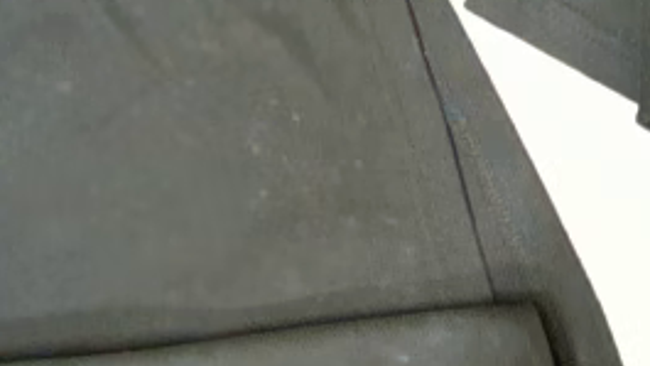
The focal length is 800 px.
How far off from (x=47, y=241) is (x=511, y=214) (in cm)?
19.0

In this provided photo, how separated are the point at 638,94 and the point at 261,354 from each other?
0.556ft

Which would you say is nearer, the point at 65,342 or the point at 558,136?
the point at 558,136

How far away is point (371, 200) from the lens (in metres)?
0.285

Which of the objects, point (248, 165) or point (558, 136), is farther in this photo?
point (248, 165)

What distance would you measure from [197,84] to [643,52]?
0.160m

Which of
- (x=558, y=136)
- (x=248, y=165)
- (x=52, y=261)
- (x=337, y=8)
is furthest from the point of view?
(x=52, y=261)

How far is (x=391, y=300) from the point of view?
287 millimetres

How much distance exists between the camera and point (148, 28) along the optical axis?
1.021 ft

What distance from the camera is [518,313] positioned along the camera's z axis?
0.268 m

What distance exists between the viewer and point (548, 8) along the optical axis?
24.6 cm

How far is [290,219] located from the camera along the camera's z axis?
299 mm

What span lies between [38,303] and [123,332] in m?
0.041

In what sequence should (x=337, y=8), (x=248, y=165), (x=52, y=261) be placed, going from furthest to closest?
(x=52, y=261), (x=248, y=165), (x=337, y=8)

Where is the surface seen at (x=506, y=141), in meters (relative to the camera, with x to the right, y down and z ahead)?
(0.062, -0.014, 0.262)

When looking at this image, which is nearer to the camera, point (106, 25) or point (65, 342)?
point (106, 25)

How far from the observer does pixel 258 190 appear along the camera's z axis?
0.302m

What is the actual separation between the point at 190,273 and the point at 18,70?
10.4 cm

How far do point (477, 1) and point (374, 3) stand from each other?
1.45 inches

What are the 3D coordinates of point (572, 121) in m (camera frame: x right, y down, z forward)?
(0.082, -0.020, 0.252)

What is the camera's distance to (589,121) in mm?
250

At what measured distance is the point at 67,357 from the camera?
1.150ft

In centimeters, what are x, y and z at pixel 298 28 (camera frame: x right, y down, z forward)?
(-0.8, -5.4, 28.7)
